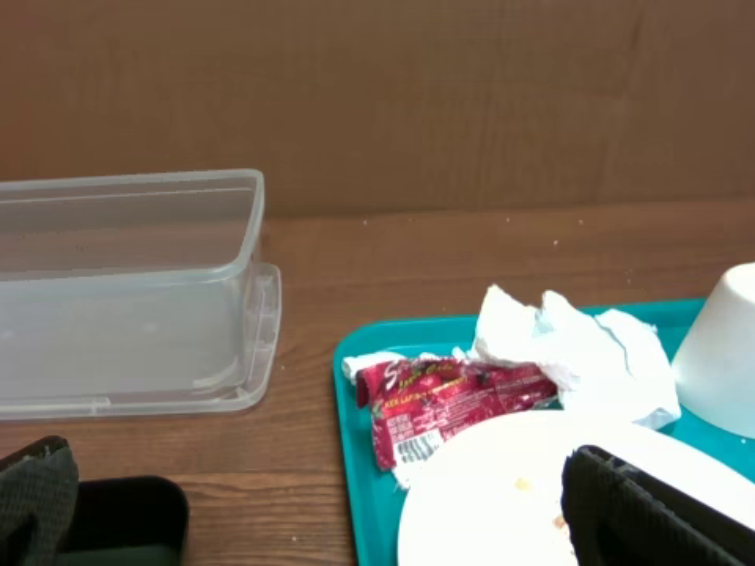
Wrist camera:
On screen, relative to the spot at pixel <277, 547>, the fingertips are higher.
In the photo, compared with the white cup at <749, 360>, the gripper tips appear lower.
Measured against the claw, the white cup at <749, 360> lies right.
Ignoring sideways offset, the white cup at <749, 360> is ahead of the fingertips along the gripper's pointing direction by 16.4 cm.
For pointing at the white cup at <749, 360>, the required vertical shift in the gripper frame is down.
